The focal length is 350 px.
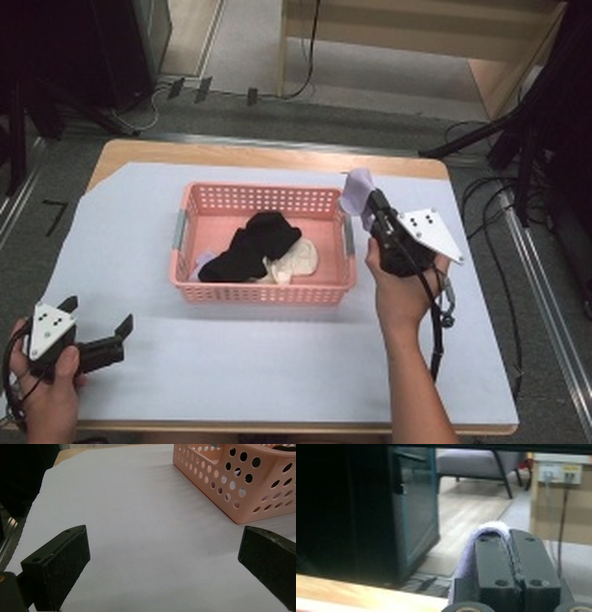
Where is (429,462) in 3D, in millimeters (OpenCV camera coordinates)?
(-77, -379, 2059)

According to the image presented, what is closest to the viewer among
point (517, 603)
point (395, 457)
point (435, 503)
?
point (517, 603)

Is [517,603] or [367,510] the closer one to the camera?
[517,603]

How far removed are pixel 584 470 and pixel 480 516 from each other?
1546mm

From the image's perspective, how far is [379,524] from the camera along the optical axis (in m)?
1.61

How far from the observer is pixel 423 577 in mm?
1896

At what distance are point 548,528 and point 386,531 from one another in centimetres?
72.8

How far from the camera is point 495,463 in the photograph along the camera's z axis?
3.42 m

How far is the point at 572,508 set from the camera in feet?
4.71

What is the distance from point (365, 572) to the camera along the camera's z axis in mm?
1691

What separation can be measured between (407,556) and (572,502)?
868mm

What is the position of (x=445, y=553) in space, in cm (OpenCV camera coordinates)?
(1.6, 16.3, 219.6)

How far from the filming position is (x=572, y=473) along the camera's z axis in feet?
4.54

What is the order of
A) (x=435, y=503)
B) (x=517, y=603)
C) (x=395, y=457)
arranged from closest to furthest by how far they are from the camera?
1. (x=517, y=603)
2. (x=395, y=457)
3. (x=435, y=503)

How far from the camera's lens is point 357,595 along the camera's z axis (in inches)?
20.05

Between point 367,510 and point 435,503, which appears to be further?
point 435,503

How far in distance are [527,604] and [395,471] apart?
5.066 ft

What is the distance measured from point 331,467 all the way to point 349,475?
7.5 cm

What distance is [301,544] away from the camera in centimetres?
166.8

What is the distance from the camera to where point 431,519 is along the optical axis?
2.19 metres

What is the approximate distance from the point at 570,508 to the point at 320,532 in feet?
3.62

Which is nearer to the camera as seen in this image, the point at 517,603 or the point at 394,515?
the point at 517,603

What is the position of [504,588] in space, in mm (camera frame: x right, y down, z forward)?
(14, 14, 78)
